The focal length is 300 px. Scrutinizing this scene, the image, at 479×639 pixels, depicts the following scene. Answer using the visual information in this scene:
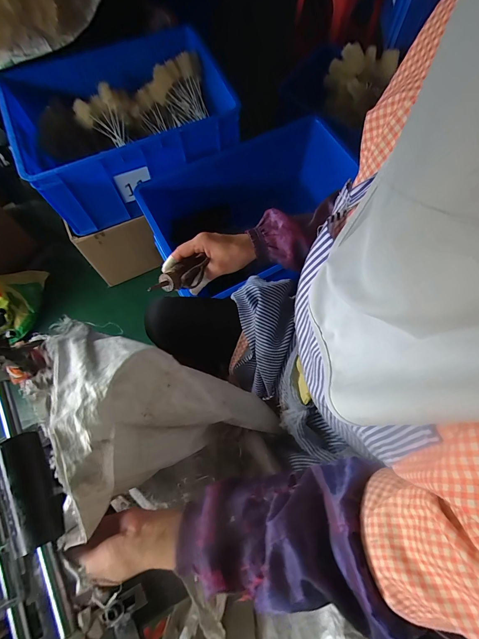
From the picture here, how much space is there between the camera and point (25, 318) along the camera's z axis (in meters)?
1.187

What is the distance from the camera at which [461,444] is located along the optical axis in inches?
5.71

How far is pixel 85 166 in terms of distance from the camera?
823 mm

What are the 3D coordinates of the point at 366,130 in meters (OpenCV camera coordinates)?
(0.111, -0.163, 0.266)

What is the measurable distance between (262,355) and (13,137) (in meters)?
0.831

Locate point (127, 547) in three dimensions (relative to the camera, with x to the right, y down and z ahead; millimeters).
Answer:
(-116, 237, 296)

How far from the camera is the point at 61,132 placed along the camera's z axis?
0.930 metres

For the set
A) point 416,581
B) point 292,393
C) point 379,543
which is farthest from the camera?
point 292,393

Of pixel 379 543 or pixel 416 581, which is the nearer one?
pixel 416 581

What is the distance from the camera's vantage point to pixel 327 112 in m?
1.475

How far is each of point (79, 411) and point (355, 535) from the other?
0.284 meters

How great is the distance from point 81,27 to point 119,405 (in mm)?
1102

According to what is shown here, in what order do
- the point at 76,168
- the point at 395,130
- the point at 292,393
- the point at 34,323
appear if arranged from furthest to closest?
the point at 34,323 > the point at 76,168 > the point at 292,393 > the point at 395,130

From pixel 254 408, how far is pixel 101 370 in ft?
0.861

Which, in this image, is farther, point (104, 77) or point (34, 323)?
point (34, 323)

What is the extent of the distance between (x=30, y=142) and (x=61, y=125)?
4.38 inches

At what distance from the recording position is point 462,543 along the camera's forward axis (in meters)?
0.150

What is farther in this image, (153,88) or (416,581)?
(153,88)

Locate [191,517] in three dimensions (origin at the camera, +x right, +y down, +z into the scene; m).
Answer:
(-0.052, 0.216, 0.312)

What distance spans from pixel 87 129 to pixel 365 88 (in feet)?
3.854

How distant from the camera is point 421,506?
0.609ft

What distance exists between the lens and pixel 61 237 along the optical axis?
144.4cm

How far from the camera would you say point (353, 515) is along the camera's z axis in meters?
0.233
